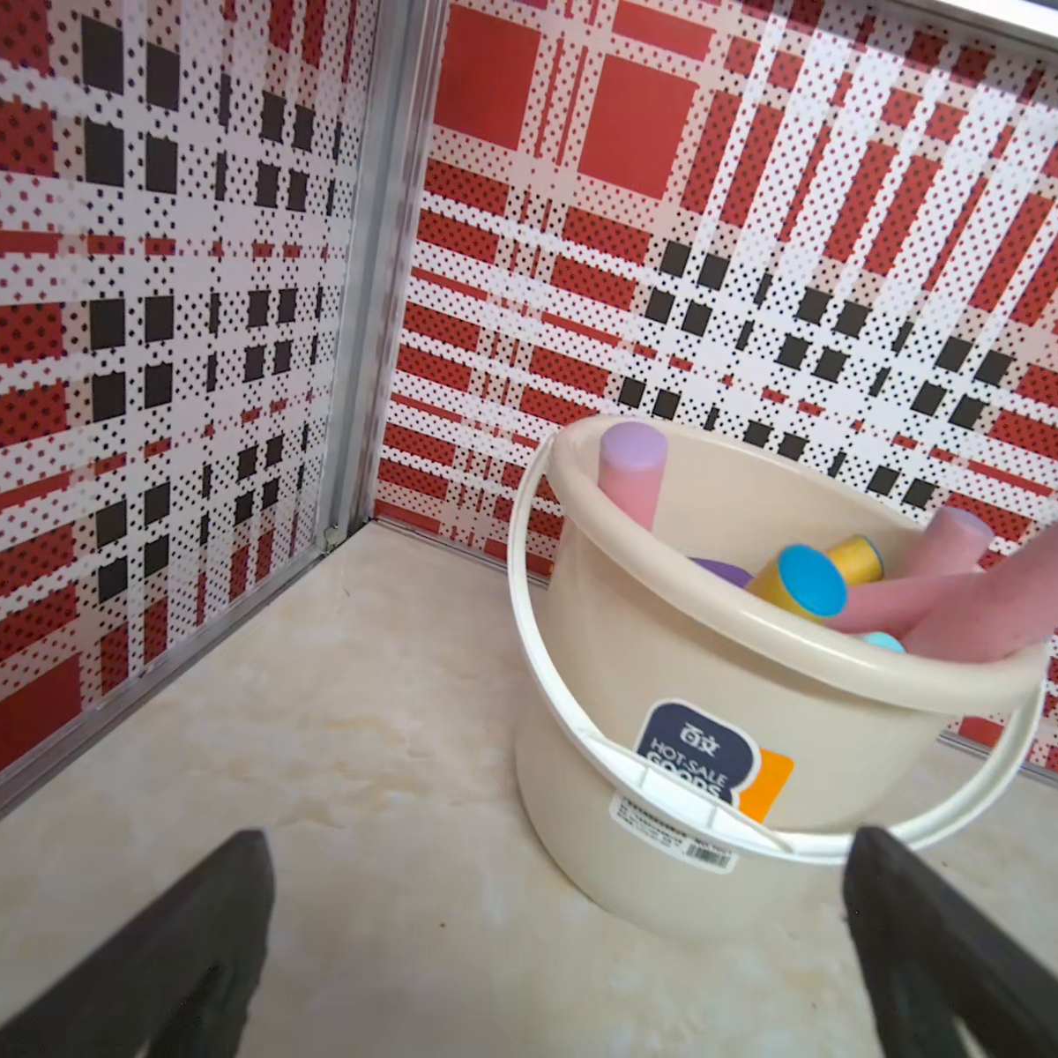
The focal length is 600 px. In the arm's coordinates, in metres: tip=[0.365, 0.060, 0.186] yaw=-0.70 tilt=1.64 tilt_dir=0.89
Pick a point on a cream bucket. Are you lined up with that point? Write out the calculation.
Cream bucket: at (614, 824)
Where the gripper would land if lowered straight down: below the picture
Gap right in the picture ≈ 0.057 m
Gap up in the picture ≈ 0.113 m
Picture right, in the arm's axes = (cos(yaw), sin(yaw)) = (cos(-0.70), sin(-0.70)) = (0.765, -0.644)
Picture up, in the arm's axes = (-sin(yaw), cos(yaw)) = (0.644, 0.765)
Move = gap right × picture right + gap up × picture up = 0.057 × (0.765, -0.644) + 0.113 × (0.644, 0.765) = (0.116, 0.050) m
Goal = tip + move = (0.365, 0.060) + (0.116, 0.050) = (0.481, 0.110) m
Distance to move = √(0.116² + 0.050²) = 0.126 m
Lined up (within 0.02 m)? 0.126 ≥ 0.02, so no
